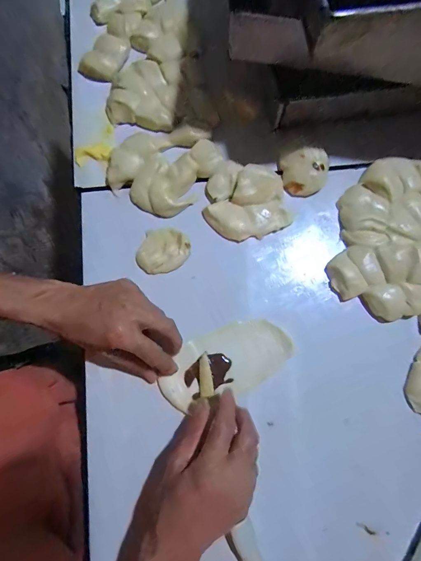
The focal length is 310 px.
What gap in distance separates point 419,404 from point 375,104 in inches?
13.80

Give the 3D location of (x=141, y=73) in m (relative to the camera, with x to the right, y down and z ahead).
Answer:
(-0.091, -0.277, 0.415)

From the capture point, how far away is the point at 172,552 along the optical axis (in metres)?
0.256

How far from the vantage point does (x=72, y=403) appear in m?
0.452

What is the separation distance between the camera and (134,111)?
1.301 ft

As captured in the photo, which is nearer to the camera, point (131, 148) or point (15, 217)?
point (131, 148)

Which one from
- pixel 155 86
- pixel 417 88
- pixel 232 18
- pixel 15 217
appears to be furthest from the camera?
pixel 15 217

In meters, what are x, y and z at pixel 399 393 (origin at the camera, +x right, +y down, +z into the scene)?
(0.220, 0.132, 0.362)

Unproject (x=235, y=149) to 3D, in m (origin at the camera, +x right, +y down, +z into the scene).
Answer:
(0.032, -0.169, 0.402)

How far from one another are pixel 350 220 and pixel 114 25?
16.27 inches

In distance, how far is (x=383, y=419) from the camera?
36.4 cm

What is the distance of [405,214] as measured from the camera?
38.1 centimetres

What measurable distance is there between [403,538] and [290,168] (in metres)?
0.425

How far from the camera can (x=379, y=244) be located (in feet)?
1.199

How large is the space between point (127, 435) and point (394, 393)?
338mm

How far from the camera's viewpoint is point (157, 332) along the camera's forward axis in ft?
1.022

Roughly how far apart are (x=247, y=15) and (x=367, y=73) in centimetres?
14.2

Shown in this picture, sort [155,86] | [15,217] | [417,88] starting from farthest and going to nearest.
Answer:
[15,217] → [155,86] → [417,88]

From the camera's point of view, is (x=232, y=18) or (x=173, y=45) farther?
(x=173, y=45)

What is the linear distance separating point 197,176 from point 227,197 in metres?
0.046

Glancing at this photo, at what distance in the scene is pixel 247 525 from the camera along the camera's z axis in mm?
410

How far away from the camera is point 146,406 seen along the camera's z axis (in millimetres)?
438
